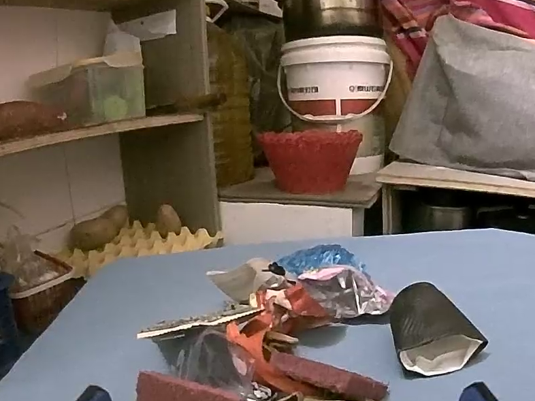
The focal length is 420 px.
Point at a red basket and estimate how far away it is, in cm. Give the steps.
Location: (310, 161)
Edge pixels: (268, 162), (352, 162)
Apparent size = 352 − 268 = 84 px
Real size ≈ 18.0 cm
Distance = focal length × real size ÷ apparent size = 420 × 18.0 ÷ 84 = 90.0 cm
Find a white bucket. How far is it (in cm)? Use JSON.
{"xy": [336, 78], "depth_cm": 97.9}
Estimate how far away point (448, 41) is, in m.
0.839
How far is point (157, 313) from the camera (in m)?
0.468
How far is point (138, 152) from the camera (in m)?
0.935
